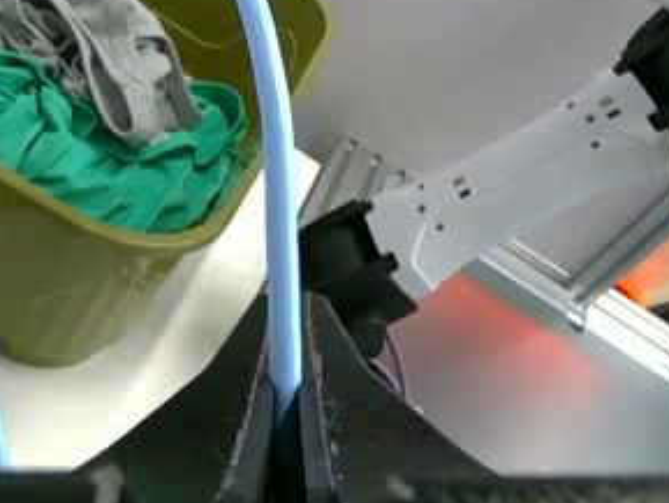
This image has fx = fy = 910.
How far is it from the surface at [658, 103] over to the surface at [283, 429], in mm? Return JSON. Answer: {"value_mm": 495}
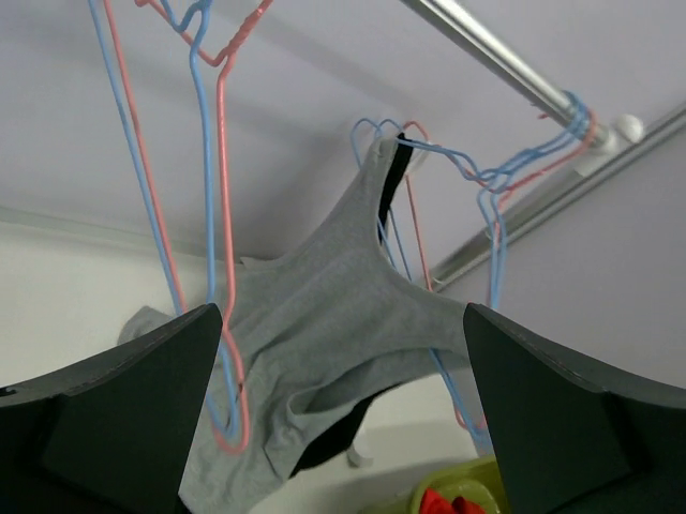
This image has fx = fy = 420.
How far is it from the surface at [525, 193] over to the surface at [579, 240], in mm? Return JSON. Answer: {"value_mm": 135}
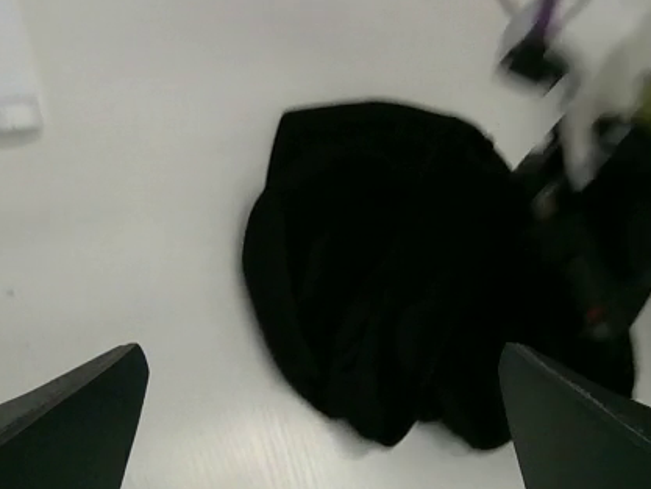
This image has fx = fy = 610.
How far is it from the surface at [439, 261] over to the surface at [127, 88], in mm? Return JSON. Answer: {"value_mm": 245}
